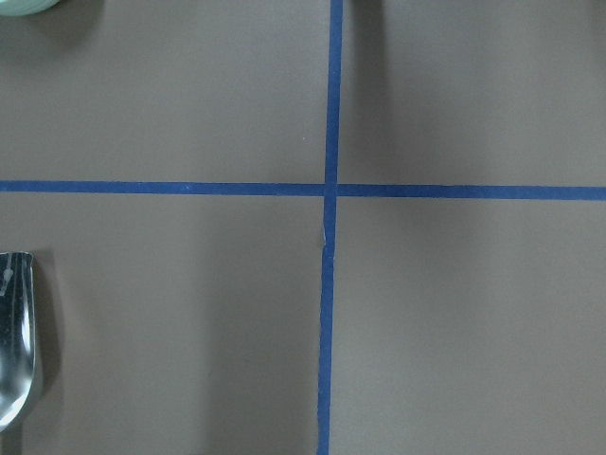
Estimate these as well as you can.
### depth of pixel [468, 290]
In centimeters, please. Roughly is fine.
It's 33 cm away.

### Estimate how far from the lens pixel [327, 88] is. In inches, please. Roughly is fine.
The depth is 14 in.

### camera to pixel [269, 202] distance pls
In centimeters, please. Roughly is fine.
It's roughly 35 cm from the lens.

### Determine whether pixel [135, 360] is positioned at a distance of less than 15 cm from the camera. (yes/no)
no

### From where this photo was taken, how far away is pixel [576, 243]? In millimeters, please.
Around 323 mm.

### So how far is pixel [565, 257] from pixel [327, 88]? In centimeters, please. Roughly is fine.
22 cm

